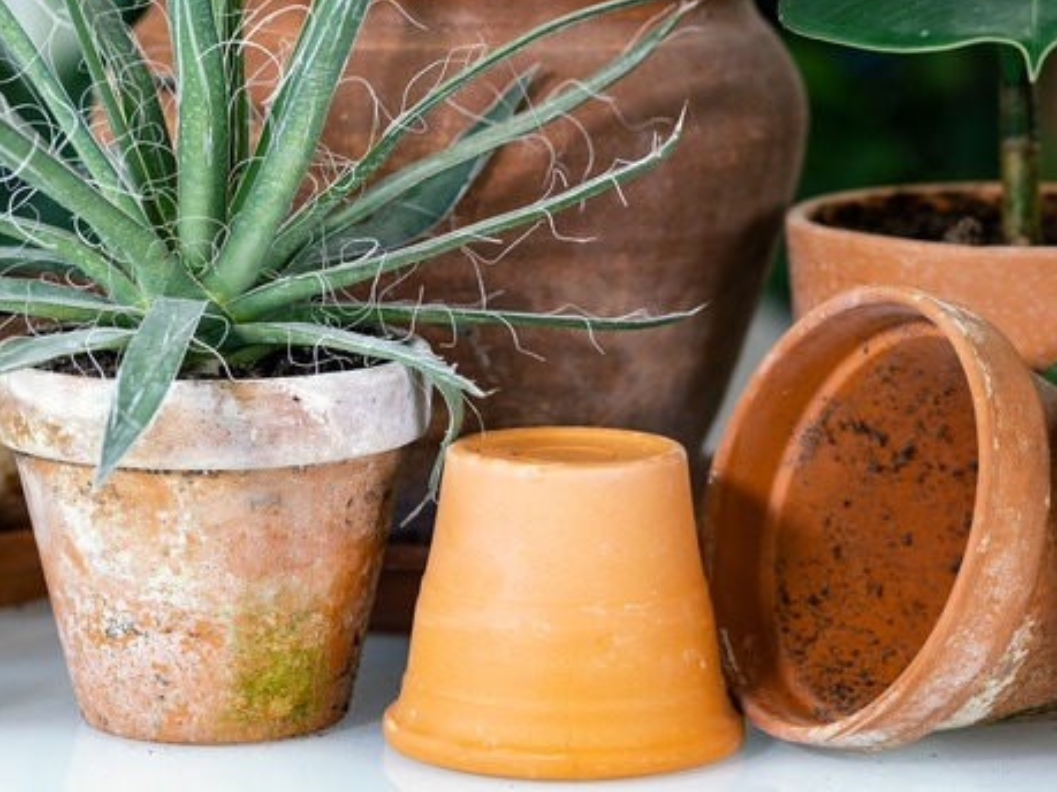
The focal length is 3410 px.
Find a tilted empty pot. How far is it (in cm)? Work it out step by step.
Position in the image: (913, 537)
Edges: (788, 334), (1032, 717)
Size in the image = sqrt((1032 - 788)**2 + (717 - 334)**2) = 454 px
Physical size ~ 17.7 cm
Depth = focal length * physical size / size in the image = 3410 * 17.7 / 454 = 132.9 cm
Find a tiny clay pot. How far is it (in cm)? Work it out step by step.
Position in the image: (563, 613)
Edges: (563, 774), (567, 429)
Size in the image = sqrt((567 - 563)**2 + (774 - 429)**2) = 345 px
Physical size ~ 12.6 cm
Depth = focal length * physical size / size in the image = 3410 * 12.6 / 345 = 124.5 cm
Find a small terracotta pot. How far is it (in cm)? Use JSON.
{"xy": [1016, 275], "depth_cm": 136.3}
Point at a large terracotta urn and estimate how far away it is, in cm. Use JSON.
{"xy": [616, 233], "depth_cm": 139.4}
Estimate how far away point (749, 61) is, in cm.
144.9
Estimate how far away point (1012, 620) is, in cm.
121.8
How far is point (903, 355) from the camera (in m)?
1.356
